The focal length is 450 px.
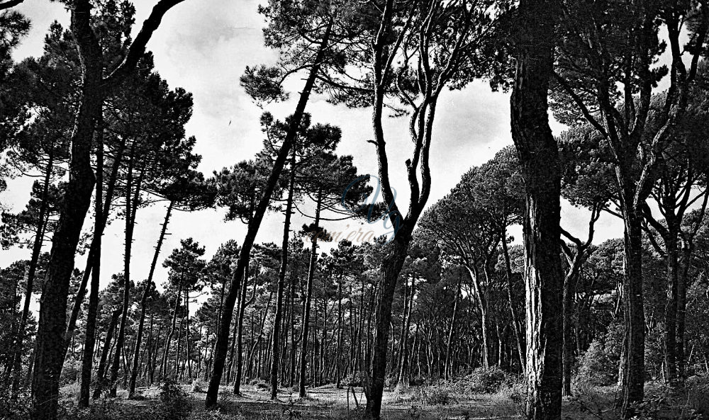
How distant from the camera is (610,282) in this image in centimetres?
2872

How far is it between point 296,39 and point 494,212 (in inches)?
461

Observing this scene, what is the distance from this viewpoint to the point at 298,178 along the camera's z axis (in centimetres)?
1903

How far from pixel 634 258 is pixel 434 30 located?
623cm

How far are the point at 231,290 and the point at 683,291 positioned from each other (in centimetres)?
1348

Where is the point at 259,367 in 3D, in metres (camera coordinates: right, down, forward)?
(-10.61, 17.64, 50.53)

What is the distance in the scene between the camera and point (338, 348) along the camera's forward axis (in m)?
39.0

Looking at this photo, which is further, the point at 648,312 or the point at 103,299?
the point at 103,299

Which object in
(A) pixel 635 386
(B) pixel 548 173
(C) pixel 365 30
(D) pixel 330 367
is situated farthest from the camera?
(D) pixel 330 367

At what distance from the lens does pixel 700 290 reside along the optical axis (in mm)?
23016

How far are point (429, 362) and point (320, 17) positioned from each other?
1213 inches

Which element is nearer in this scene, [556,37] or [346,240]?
[556,37]

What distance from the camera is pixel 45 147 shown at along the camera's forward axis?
15195 mm

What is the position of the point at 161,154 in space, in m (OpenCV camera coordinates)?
(-6.92, -2.01, 16.14)

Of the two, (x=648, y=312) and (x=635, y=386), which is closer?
(x=635, y=386)

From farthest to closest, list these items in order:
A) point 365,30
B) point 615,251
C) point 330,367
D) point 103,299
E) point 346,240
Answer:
point 330,367
point 103,299
point 346,240
point 615,251
point 365,30

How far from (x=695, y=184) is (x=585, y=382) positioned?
34.1ft

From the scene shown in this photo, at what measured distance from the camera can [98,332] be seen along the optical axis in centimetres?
4616

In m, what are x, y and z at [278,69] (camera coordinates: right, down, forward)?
(-2.09, -3.86, 12.38)

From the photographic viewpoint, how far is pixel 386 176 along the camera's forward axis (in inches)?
342

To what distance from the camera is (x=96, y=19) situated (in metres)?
13.3

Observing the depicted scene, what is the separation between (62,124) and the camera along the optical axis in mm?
13273

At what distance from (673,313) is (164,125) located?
15.6 meters
